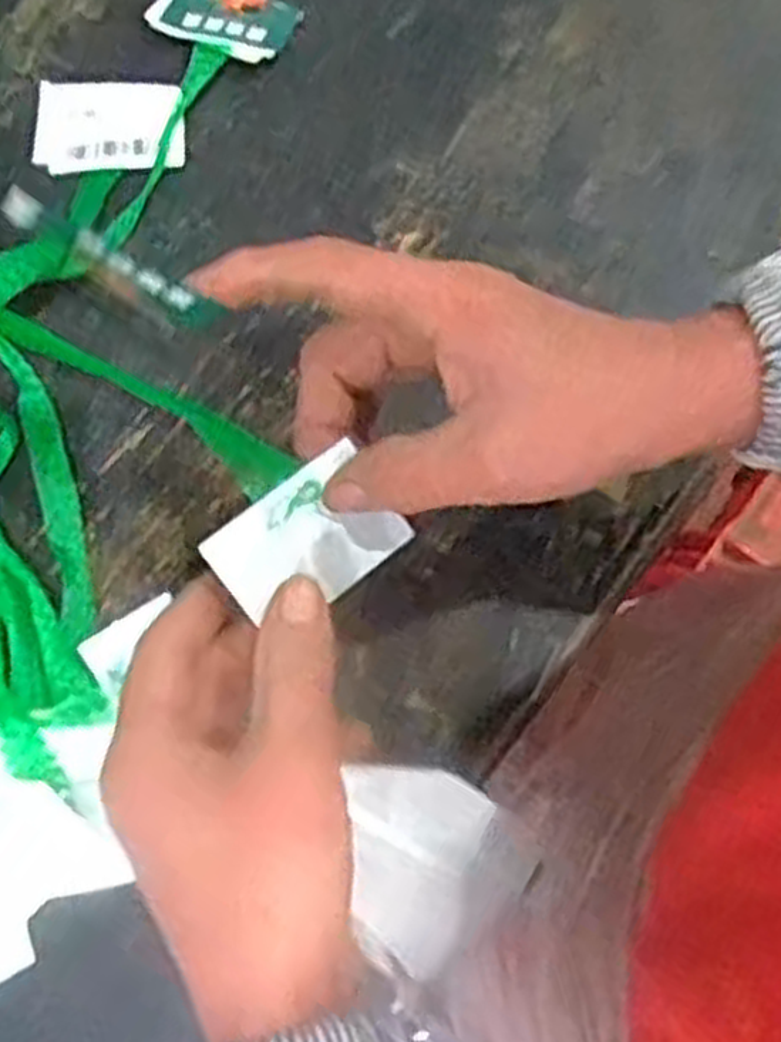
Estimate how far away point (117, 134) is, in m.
0.49
